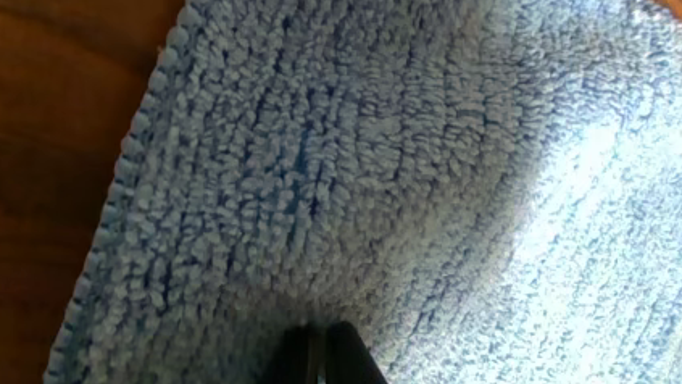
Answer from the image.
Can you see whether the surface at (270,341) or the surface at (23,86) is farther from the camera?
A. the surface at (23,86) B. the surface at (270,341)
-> B
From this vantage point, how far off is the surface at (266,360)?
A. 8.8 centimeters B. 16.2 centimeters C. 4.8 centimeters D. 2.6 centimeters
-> A
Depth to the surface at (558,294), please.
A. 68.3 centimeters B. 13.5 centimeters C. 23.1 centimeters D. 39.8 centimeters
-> B
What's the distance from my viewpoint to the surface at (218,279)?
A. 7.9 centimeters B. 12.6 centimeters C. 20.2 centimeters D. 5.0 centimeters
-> A
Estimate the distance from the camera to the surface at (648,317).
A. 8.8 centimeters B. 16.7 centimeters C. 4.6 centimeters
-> B
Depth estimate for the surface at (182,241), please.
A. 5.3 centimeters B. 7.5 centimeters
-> B
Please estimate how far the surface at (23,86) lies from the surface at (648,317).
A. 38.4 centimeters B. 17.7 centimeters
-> B
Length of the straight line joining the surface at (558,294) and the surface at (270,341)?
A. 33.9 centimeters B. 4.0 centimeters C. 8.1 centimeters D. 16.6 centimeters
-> C
